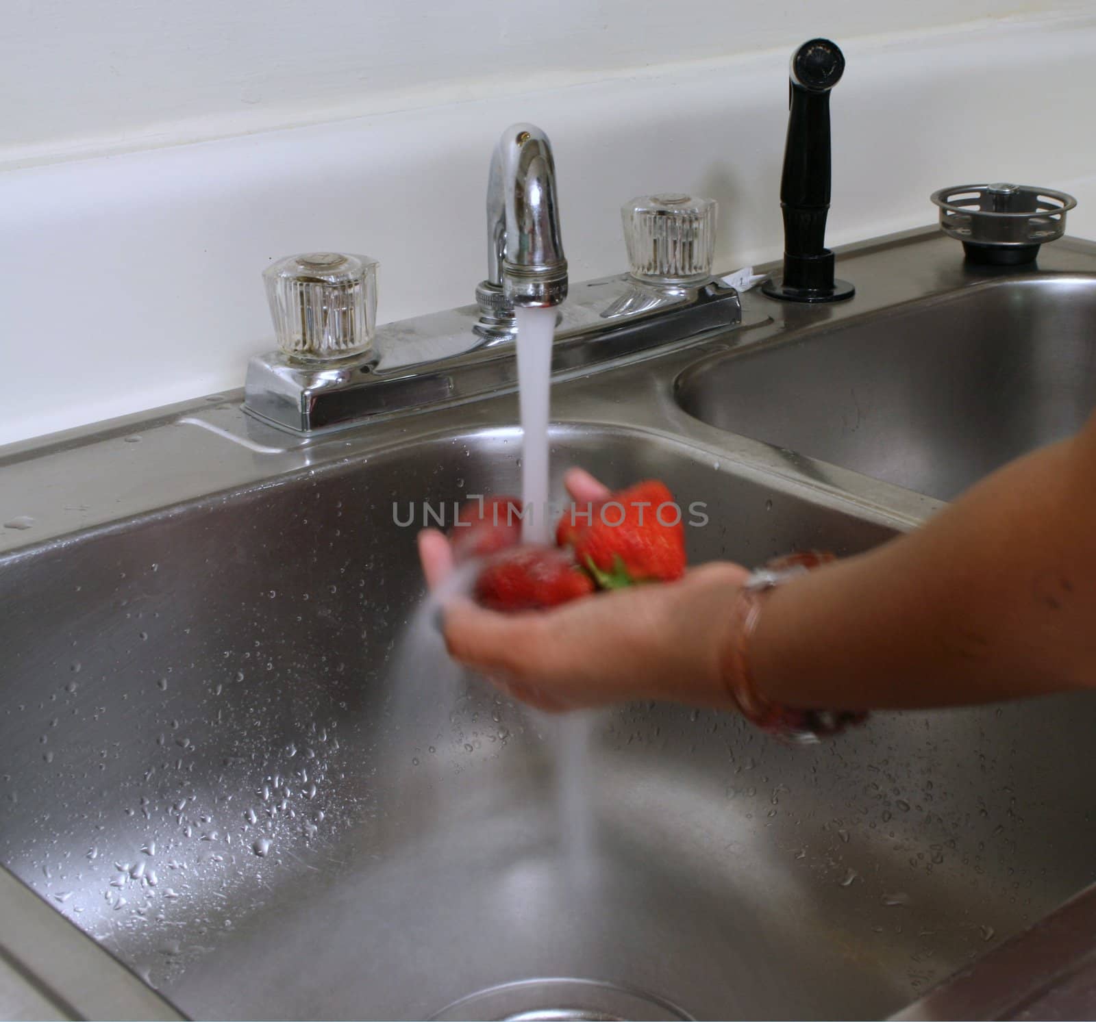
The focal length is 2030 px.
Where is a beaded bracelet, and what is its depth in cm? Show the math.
Pixel: (744, 677)
Endpoints: (762, 567), (790, 741)
Size in the image = √((790 − 762)² + (741 − 567)²) = 176 px
Physical size ≈ 5.8 cm
Depth = focal length × physical size / size in the image = 2030 × 5.8 / 176 = 66.9 cm
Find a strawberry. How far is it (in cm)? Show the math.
Pixel: (628, 537)
Endpoints: (556, 541), (684, 532)
Size in the image = √((684 − 556)² + (541 − 532)²) = 128 px
Physical size ≈ 5.5 cm
Depth = focal length × physical size / size in the image = 2030 × 5.5 / 128 = 87.2 cm
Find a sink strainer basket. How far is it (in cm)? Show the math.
Pixel: (1003, 219)
Endpoints: (940, 218), (1064, 222)
Size in the image = √((1064 − 940)² + (222 − 218)²) = 124 px
Physical size ≈ 7.8 cm
Depth = focal length × physical size / size in the image = 2030 × 7.8 / 124 = 127.7 cm
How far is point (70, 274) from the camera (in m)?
0.97
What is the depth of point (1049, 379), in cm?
124.8
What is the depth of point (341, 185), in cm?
105.1
